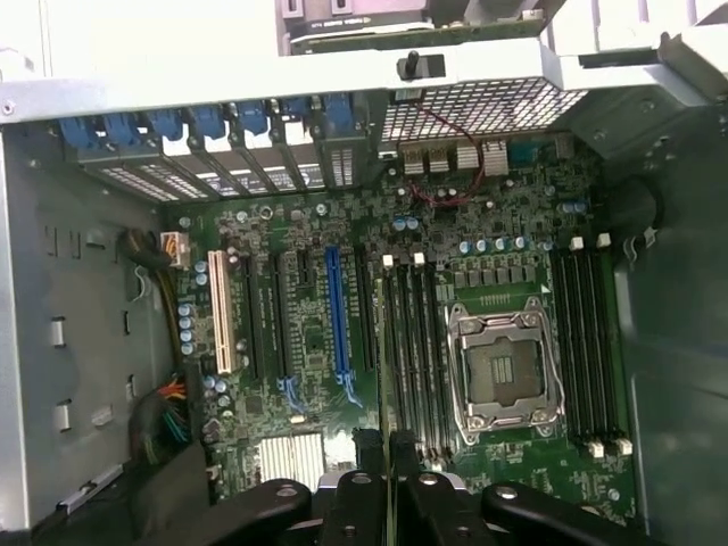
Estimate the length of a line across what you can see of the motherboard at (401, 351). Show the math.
Physical span ≈ 30.7 cm
Edges: (200, 376), (617, 326)
Apparent span = √((617 − 200)² + (376 − 326)²) = 420 px
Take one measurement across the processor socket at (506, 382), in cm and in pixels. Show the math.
Physical span ≈ 8.2 cm
Edges: (497, 314), (512, 427)
Apparent span = √((512 − 497)² + (427 − 314)²) = 114 px
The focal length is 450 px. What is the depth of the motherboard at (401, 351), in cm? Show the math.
Depth = focal length × physical span ÷ apparent span = 450 × 30.7 ÷ 420 = 32.9 cm
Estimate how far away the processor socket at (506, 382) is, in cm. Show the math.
Depth = focal length × physical span ÷ apparent span = 450 × 8.2 ÷ 114 = 32.4 cm
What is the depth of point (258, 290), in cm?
32.5
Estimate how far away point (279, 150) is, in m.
0.232
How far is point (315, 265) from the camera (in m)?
0.327
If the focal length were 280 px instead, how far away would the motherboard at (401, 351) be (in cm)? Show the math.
Depth = focal length × physical span ÷ apparent span = 280 × 30.7 ÷ 420 = 20.5 cm
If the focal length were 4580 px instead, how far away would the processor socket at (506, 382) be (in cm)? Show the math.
Depth = focal length × physical span ÷ apparent span = 4580 × 8.2 ÷ 114 = 329.4 cm
